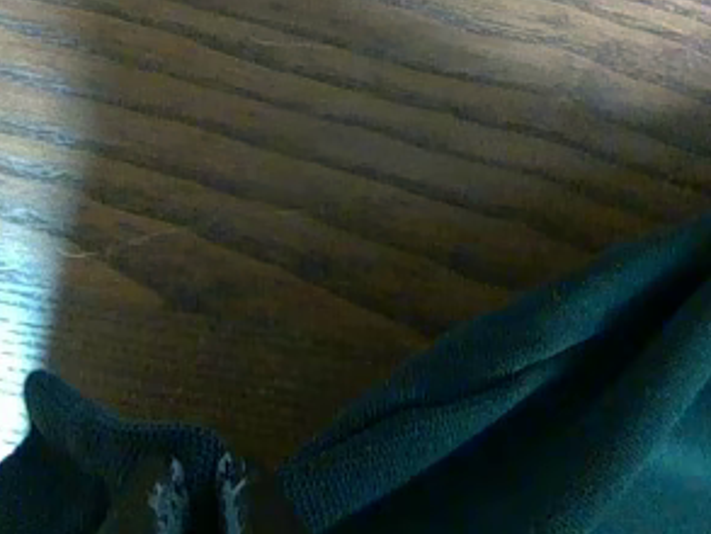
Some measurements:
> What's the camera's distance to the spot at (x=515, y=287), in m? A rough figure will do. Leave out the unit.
0.22
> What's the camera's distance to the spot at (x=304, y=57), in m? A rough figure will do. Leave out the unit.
0.19
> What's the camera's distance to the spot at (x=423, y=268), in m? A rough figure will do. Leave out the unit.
0.21
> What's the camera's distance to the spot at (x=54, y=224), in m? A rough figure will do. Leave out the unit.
0.18
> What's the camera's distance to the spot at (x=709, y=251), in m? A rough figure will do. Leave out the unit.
0.21
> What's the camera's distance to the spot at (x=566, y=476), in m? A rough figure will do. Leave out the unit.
0.20
